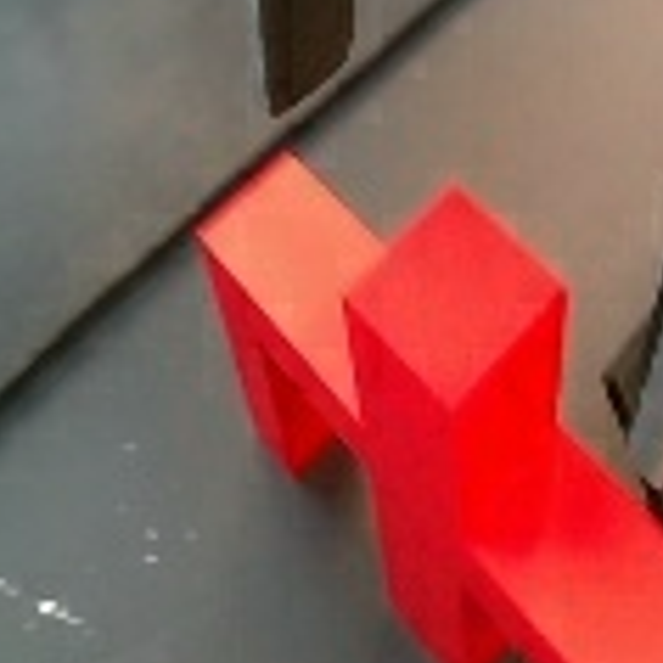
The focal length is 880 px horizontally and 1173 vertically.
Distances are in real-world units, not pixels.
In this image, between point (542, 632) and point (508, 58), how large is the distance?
0.718 feet

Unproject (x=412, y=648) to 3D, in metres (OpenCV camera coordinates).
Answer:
(0.022, 0.065, 0.236)

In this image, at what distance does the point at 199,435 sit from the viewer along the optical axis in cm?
28.0

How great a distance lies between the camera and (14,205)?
0.966 ft

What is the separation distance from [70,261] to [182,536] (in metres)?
0.08

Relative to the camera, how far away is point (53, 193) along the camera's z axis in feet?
0.98

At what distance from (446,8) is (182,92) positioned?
115 millimetres

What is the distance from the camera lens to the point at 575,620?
6.45 inches

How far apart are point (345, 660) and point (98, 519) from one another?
3.32 inches

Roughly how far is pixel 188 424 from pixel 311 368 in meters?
0.09

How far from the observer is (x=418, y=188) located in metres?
0.32

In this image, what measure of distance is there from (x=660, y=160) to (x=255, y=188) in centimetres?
15.7

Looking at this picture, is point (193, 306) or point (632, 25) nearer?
point (193, 306)

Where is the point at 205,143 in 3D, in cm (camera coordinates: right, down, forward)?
(-4.4, -4.9, 31.9)

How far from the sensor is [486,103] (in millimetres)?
333

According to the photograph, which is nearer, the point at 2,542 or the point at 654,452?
the point at 654,452

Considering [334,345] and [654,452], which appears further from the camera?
[334,345]

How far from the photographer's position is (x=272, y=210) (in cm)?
22.7

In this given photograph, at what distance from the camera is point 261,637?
0.802ft

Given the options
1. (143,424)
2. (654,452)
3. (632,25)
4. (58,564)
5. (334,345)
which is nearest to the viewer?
(654,452)

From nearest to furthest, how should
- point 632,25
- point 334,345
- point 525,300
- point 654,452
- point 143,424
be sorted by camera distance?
point 654,452 < point 525,300 < point 334,345 < point 143,424 < point 632,25

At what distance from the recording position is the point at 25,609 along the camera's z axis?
10.22 inches

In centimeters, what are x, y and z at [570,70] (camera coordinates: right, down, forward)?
(9.2, -7.5, 33.6)
